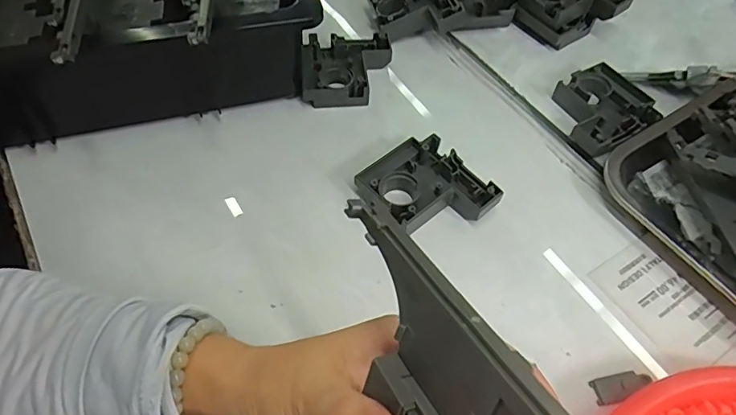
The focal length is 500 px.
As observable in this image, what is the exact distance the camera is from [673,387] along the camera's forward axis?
28.3cm

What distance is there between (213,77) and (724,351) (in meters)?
0.41

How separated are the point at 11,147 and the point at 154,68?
0.464 feet

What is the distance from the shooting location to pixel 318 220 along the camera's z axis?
14.96 inches

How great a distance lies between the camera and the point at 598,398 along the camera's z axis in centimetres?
30.8

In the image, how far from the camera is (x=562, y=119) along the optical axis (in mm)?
440

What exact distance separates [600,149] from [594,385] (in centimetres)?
19.0

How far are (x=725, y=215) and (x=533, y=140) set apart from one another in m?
0.15

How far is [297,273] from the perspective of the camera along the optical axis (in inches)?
14.01

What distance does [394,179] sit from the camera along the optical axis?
0.38 m

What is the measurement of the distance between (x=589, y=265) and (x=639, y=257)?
0.129 ft

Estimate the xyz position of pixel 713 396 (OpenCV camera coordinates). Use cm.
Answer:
(19.8, 10.8, 28.7)

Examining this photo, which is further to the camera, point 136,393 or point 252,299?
point 252,299

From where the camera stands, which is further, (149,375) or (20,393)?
(20,393)

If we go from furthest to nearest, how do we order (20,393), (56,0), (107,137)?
(107,137)
(56,0)
(20,393)

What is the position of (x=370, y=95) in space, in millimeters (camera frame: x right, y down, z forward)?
(2, -99, 443)

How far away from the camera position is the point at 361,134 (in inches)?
16.61

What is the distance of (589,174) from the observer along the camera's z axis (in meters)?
0.41

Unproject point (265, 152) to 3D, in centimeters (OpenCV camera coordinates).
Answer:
(-8.3, -4.5, 40.7)

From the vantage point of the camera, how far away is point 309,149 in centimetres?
40.9

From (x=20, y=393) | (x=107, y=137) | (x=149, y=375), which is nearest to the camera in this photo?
(x=149, y=375)

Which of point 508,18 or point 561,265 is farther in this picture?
point 508,18

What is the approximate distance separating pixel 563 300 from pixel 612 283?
3.9 centimetres
